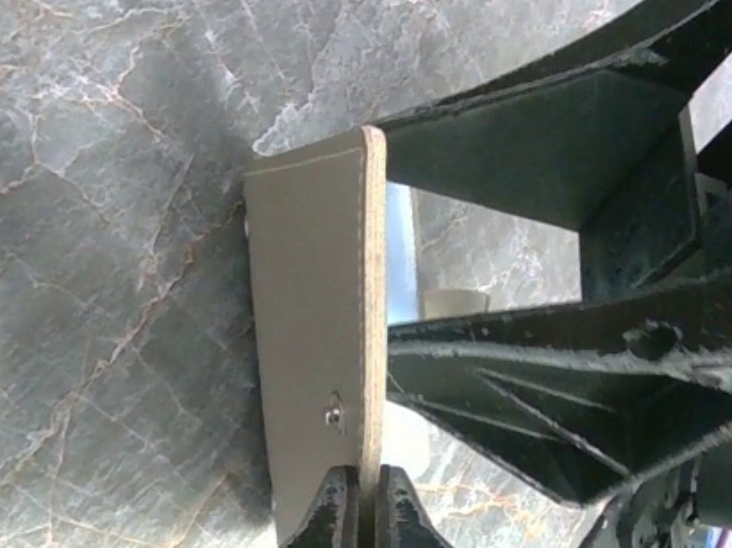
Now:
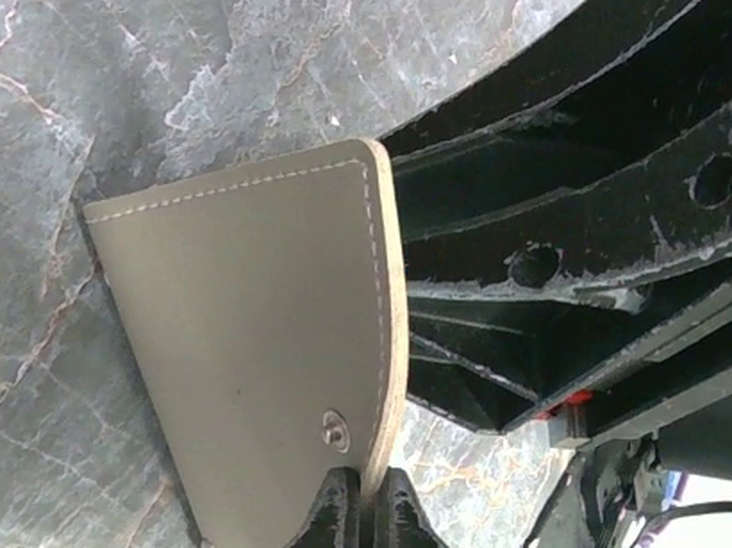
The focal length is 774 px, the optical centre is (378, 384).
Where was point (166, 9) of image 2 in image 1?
[261, 53]
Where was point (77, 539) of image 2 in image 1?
[149, 510]
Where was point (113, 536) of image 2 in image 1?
[180, 512]
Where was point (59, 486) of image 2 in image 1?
[138, 459]
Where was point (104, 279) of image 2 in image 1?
[191, 280]
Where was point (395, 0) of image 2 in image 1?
[458, 58]
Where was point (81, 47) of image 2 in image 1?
[188, 80]
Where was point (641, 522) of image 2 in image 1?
out of view
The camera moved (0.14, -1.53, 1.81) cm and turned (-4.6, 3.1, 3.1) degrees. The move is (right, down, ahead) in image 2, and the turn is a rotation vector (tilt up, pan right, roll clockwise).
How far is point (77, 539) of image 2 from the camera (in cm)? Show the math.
Match in image 1: (149, 510)
Lens distortion: small
Without the rotation = (149, 510) rotated by (4.6, -3.1, -3.1) degrees = (111, 462)
Parallax in y = 462 - 539 = -77 px
Pixels from centre = 462 - 384 = 78 px
Depth = (focal length · move down - pixels from centre · move ahead) / parallax = (774 · (-1.53) - 78 · 1.81) / (-77) = (-1184.22 - 141.18) / (-77) = -1325.4 / (-77) = 17.2 cm
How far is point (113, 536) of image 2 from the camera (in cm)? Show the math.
Match in image 1: (180, 512)
Lens distortion: small
Without the rotation = (180, 512) rotated by (4.6, -3.1, -3.1) degrees = (143, 462)
Parallax in y = 462 - 536 = -74 px
Pixels from centre = 462 - 384 = 78 px
Depth = (focal length · move down - pixels from centre · move ahead) / parallax = (774 · (-1.53) - 78 · 1.81) / (-74) = (-1184.22 - 141.18) / (-74) = -1325.4 / (-74) = 17.9 cm
